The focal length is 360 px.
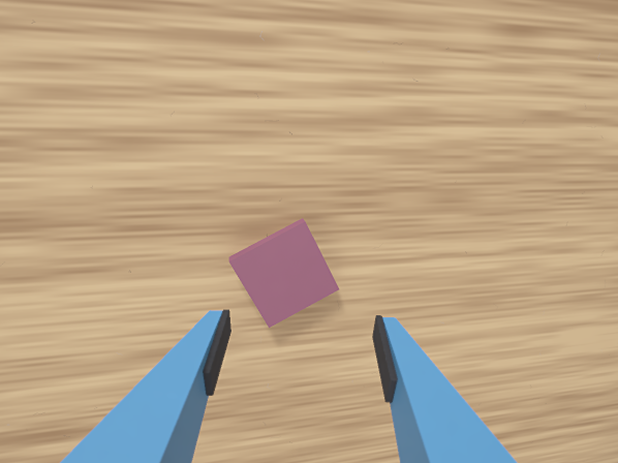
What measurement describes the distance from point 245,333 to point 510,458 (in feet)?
0.525

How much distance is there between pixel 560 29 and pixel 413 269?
0.164 metres

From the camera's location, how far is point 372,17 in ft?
0.611

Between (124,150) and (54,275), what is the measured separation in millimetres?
77

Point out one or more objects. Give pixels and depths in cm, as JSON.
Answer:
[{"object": "tile", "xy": [284, 273], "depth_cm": 20.3}]

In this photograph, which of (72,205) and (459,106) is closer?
(72,205)

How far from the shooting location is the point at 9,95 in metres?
0.163

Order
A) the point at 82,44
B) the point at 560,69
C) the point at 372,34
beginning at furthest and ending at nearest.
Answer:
the point at 560,69 → the point at 372,34 → the point at 82,44

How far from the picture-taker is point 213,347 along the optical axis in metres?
0.116

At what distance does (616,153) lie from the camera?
23.9 cm

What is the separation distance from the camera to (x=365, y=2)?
0.184 m

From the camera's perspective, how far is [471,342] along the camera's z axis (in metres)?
0.254

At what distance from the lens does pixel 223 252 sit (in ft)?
0.662

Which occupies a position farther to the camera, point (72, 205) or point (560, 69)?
point (560, 69)

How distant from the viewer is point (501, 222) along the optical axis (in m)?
0.234

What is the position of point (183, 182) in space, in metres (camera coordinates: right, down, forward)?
(-0.067, -0.026, 0.188)

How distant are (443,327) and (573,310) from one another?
0.345ft

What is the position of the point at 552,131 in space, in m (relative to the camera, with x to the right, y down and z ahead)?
(0.153, -0.062, 0.225)
